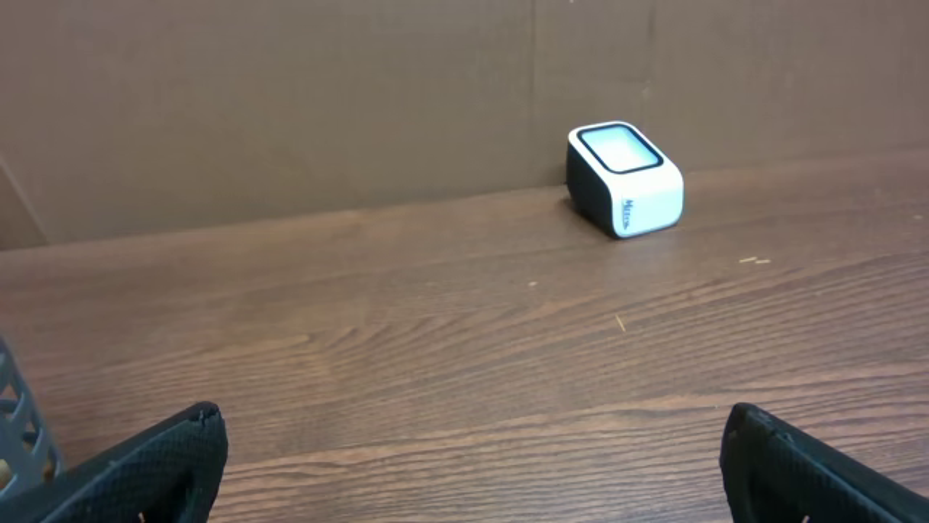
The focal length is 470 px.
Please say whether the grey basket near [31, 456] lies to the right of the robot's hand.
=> no
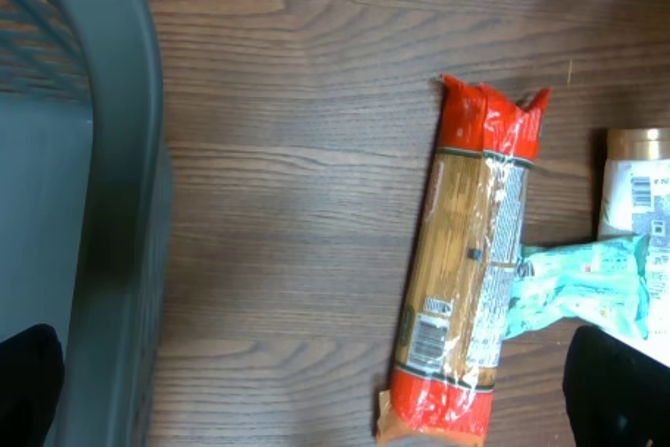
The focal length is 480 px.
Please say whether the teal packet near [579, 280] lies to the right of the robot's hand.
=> yes
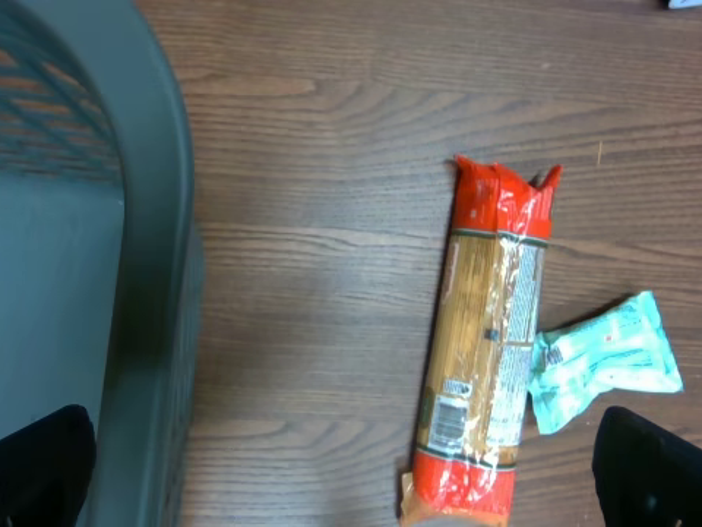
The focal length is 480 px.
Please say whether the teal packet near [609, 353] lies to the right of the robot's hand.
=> yes
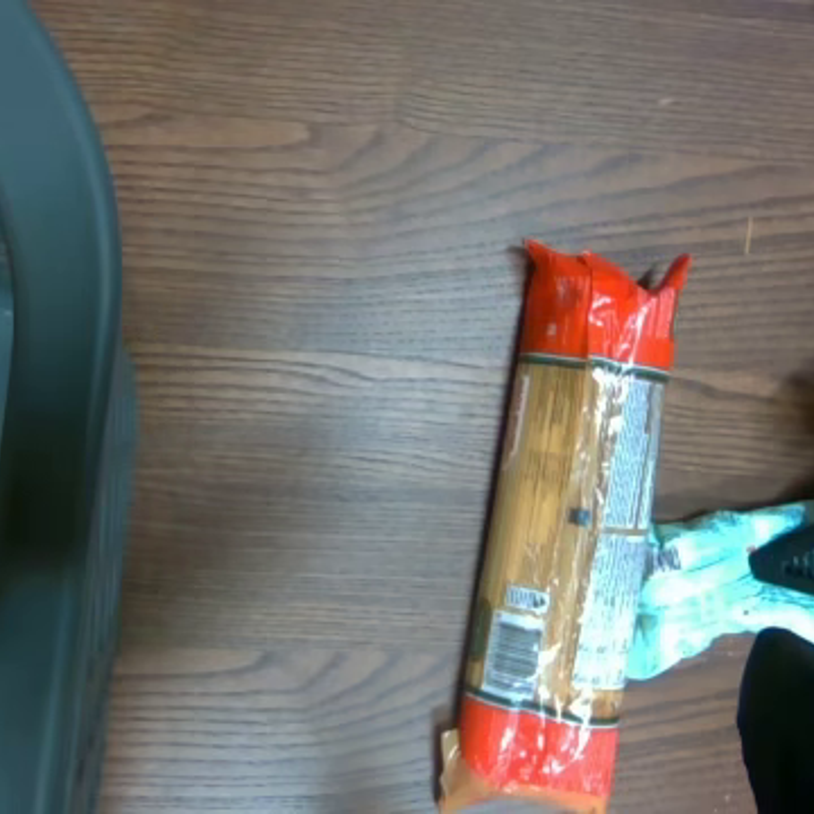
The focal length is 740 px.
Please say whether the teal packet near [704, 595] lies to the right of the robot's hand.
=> yes
